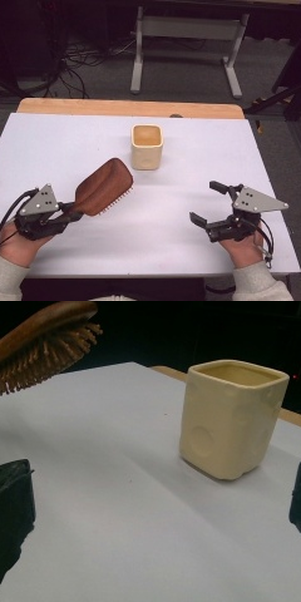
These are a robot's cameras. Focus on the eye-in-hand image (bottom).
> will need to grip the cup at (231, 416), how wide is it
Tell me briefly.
About 9.9 centimetres across.
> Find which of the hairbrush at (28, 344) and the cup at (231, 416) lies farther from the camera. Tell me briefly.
I think the cup.
